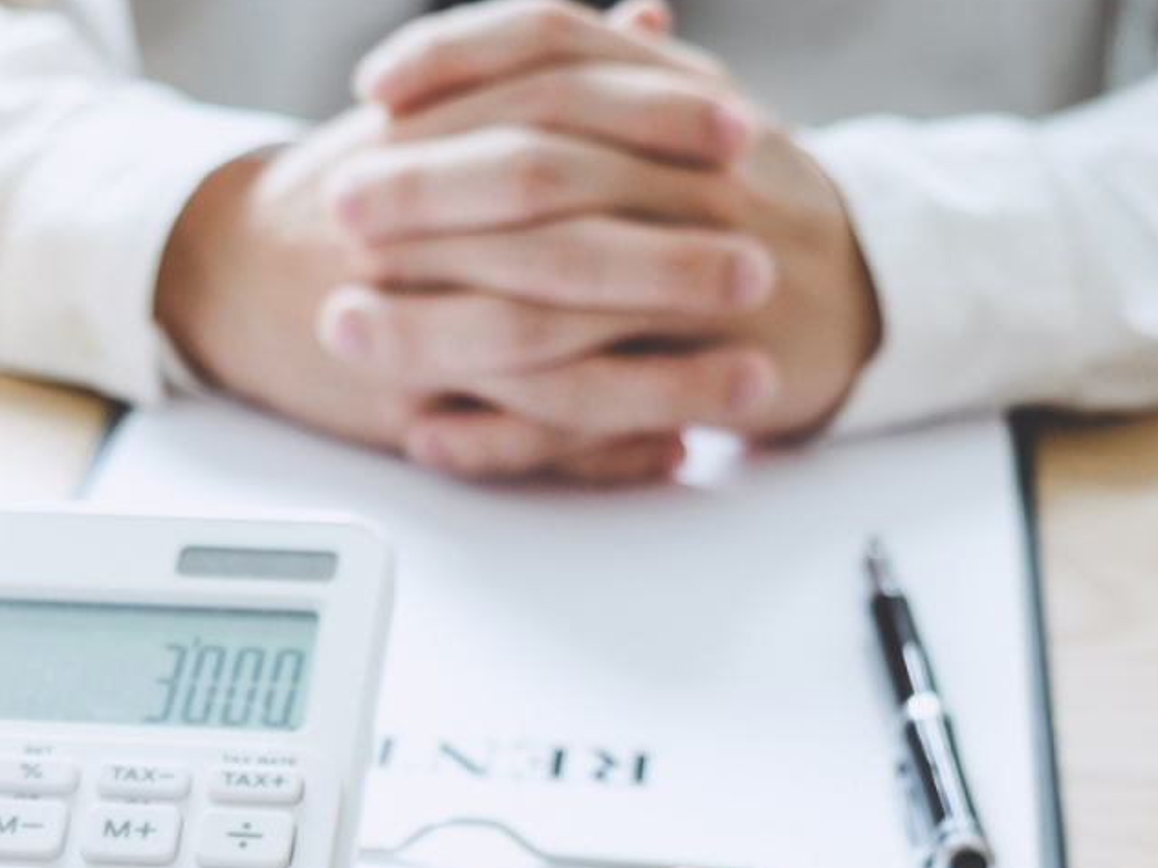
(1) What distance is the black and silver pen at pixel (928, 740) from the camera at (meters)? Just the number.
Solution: 0.504
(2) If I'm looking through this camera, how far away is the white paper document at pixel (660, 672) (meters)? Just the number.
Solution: 0.539
